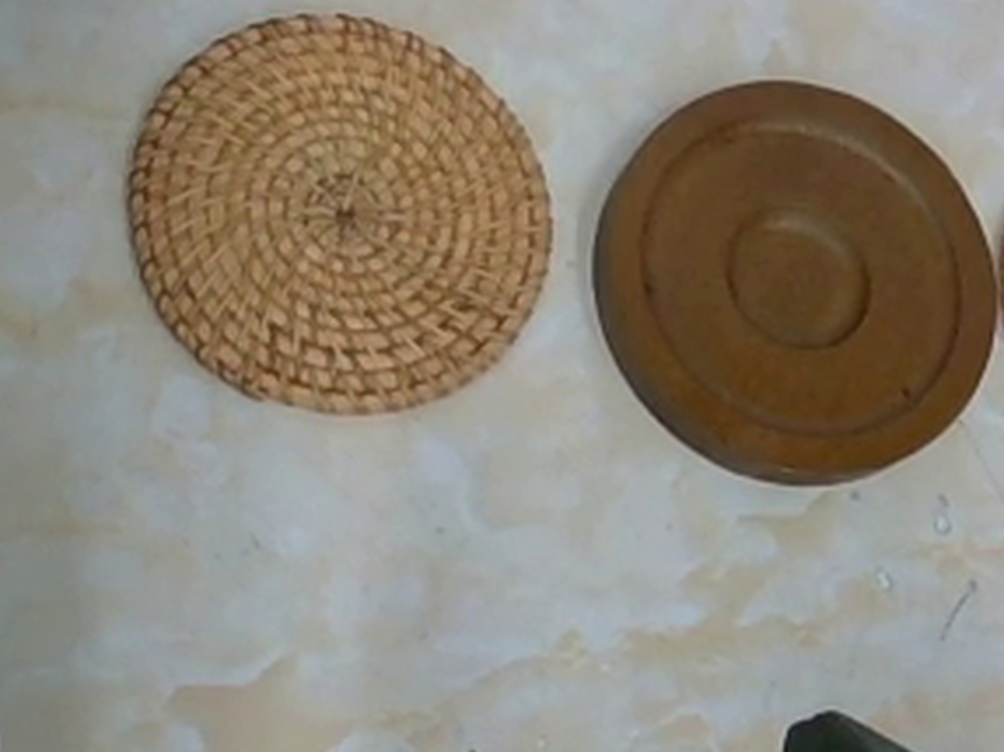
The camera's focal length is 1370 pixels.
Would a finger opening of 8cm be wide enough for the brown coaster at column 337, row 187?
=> no
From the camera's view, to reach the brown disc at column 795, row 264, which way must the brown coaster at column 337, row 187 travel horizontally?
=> right
